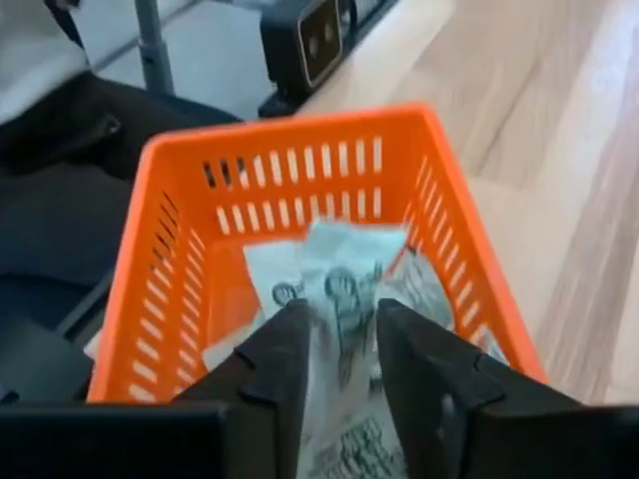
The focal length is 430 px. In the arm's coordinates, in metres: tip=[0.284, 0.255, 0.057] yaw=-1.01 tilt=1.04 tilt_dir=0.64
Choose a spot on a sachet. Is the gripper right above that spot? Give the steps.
Sachet: at (336, 296)
Spot straight below the gripper: (346, 354)
Error right in the image ≈ -0.002 m
Error up in the image ≈ 0.018 m
Image right, in the arm's axes = (cos(yaw), sin(yaw)) = (cos(-1.01), sin(-1.01)) = (0.532, -0.847)
Image up, in the arm's axes = (-sin(yaw), cos(yaw)) = (0.847, 0.532)
Move = error right * image right + error up * image up = -0.002 * (0.532, -0.847) + 0.018 * (0.847, 0.532) = (0.014, 0.011) m
Target = tip + move = (0.284, 0.255) + (0.014, 0.011) = (0.298, 0.266) m
Length of the move = sqrt(0.014^2 + 0.011^2) = 0.018 m
Lined up (within 0.02 m)? 0.018 < 0.02, so yes
